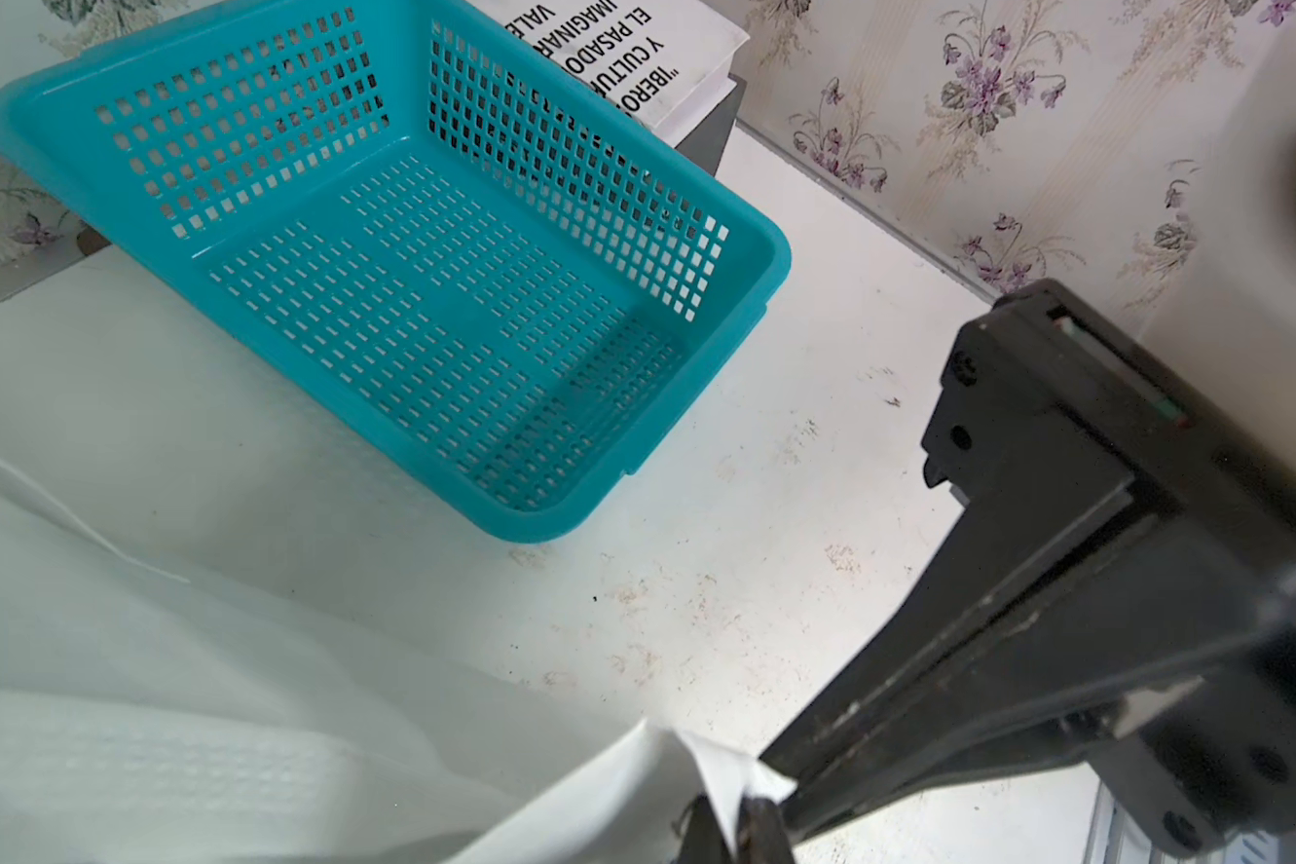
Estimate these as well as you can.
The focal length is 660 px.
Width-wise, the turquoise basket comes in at 35.5 cm.
